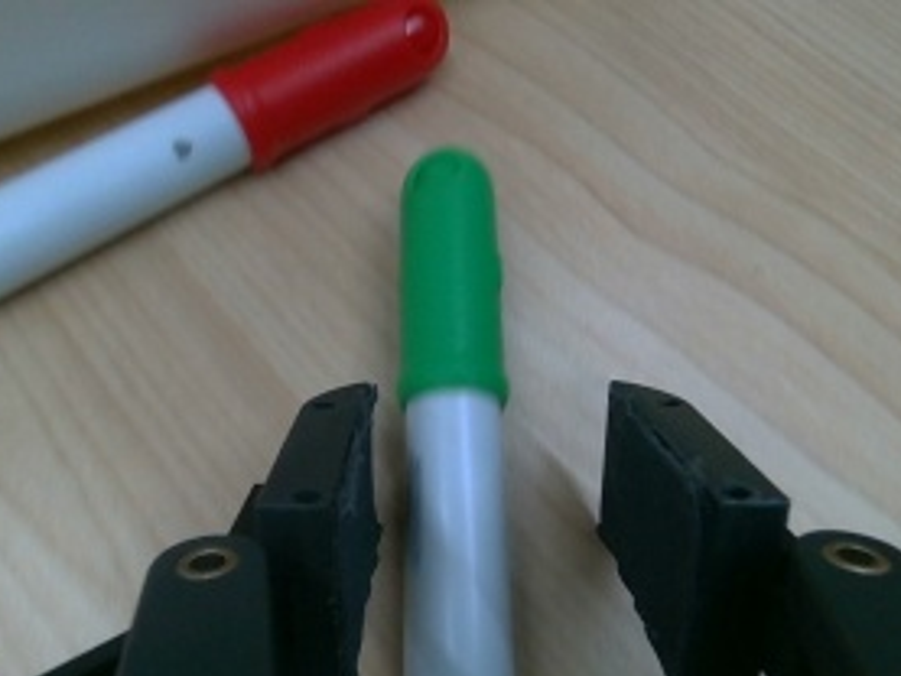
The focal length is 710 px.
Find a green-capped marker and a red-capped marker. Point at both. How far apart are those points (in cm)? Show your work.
Green-capped marker: at (450, 424), depth ≈ 10.2 cm
Red-capped marker: at (118, 180), depth ≈ 11.5 cm
Gap across the image ≈ 6.7 cm
Depth gap = 11.5 − 10.2 = 1.3 cm
Total distance = √(gap across the image² + depth gap²) = √(6.7² + 1.3²) = 6.8 cm
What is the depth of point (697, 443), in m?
0.08
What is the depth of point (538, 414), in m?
0.12
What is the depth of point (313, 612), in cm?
6.9
